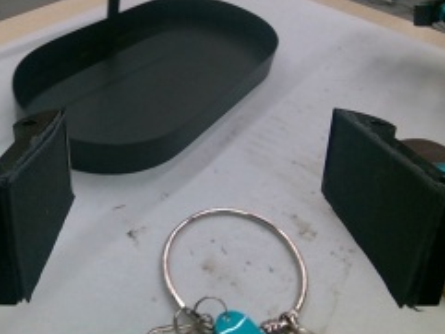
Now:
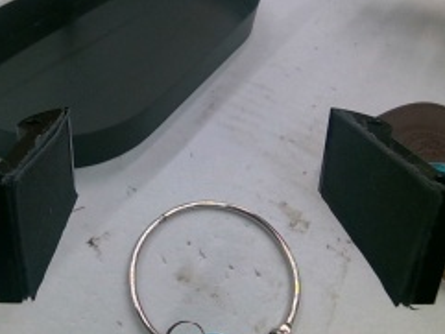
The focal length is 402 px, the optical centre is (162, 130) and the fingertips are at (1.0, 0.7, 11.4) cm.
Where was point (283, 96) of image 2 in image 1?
[296, 129]
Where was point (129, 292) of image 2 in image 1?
[162, 275]
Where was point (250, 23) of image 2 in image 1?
[268, 65]
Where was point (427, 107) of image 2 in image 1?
[426, 144]
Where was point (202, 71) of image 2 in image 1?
[226, 102]
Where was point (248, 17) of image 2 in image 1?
[266, 60]
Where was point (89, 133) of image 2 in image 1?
[126, 144]
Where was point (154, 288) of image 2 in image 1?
[183, 273]
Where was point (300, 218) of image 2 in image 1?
[308, 229]
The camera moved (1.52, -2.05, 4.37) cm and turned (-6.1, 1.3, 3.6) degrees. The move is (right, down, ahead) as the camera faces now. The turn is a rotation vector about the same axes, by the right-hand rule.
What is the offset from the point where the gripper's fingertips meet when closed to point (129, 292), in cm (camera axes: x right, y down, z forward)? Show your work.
In image 1: (162, 275)
Lens distortion: small
Without the rotation = (162, 275) rotated by (6.1, -1.3, -3.6) degrees = (161, 228)
Parallax in y = 228 - 292 = -64 px
Pixels from centre = 228 - 130 = 98 px
Depth = (focal length * move down - pixels from centre * move ahead) / parallax = (402 * (-2.05) - 98 * 4.37) / (-64) = (-824.1 - 428.26) / (-64) = -1252.36 / (-64) = 19.6 cm
Right of the camera = (x - centre x) * depth / focal length = (129 - 162) * 19.6 / 402 = -1.6 cm
Down from the camera = (y - centre y) * depth / focal length = (292 - 130) * 19.6 / 402 = 7.9 cm
From the fingertips = (right, down, depth) - fingertips = (-1.6, 7.9, 19.6) - (1.0, 0.7, 11.4) = (-2.6, 7.2, 8.2) cm
Between the fingers? no
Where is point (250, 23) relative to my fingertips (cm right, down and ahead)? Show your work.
In image 1: (268, 65)
Lens distortion: small, but the shift is too small to rely on once the turn is undone
Depth by eye ≈ 34.6 cm
Right of the camera = (x - centre x) * depth / focal length = (250 - 162) * 34.6 / 402 = 7.6 cm
Down from the camera = (y - centre y) * depth / focal length = (23 - 130) * 34.6 / 402 = -9.2 cm
From the fingertips = (right, down, depth) - fingertips = (7.6, -9.2, 34.6) - (1.0, 0.7, 11.4) = (6.6, -9.9, 23.2) cm
Between the fingers? no
